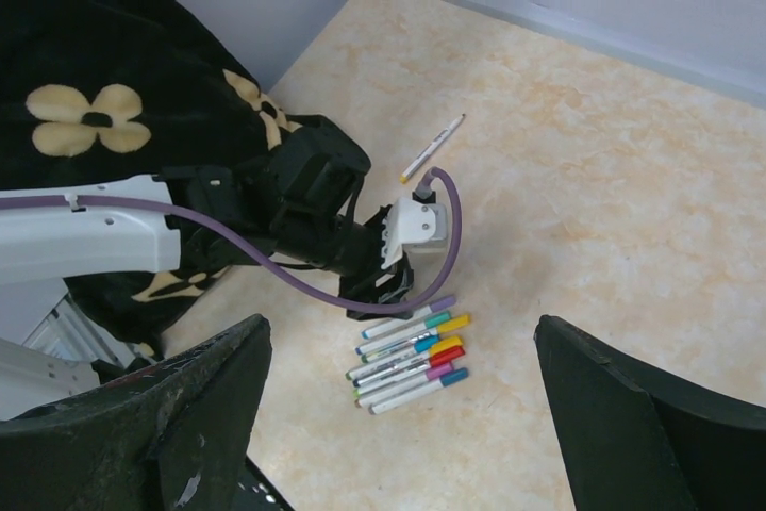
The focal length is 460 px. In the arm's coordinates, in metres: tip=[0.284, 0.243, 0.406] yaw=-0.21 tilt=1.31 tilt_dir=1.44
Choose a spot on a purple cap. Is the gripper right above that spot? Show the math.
Purple cap: at (446, 367)
Spot straight below the gripper: (509, 425)
Error right in the image ≈ -0.066 m
Error up in the image ≈ 0.063 m
Image right, in the arm's axes = (cos(yaw), sin(yaw)) = (cos(-0.21), sin(-0.21)) = (0.978, -0.208)
Image up, in the arm's axes = (-sin(yaw), cos(yaw)) = (0.208, 0.978)
Move = error right × image right + error up × image up = -0.066 × (0.978, -0.208) + 0.063 × (0.208, 0.978) = (-0.051, 0.075) m
New position = tip + move = (0.284, 0.243) + (-0.051, 0.075) = (0.233, 0.318) m
Length of the move = √((-0.051)² + 0.075²) = 0.091 m
Lined up (within 0.02 m)? 0.091 ≥ 0.02, so no
